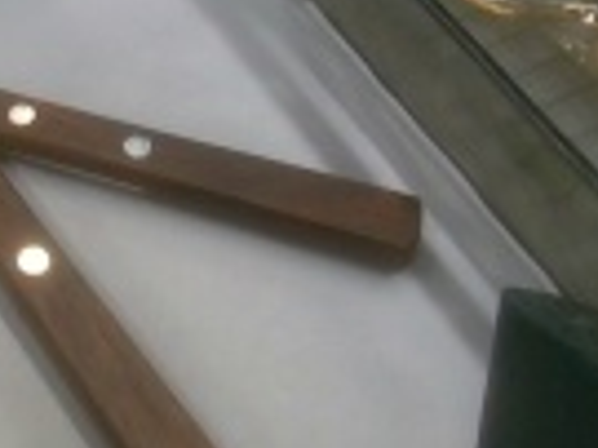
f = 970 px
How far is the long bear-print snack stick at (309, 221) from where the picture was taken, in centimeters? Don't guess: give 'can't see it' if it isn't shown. can't see it
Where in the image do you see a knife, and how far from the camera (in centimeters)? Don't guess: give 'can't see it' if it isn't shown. (81, 334), 18.0 centimeters
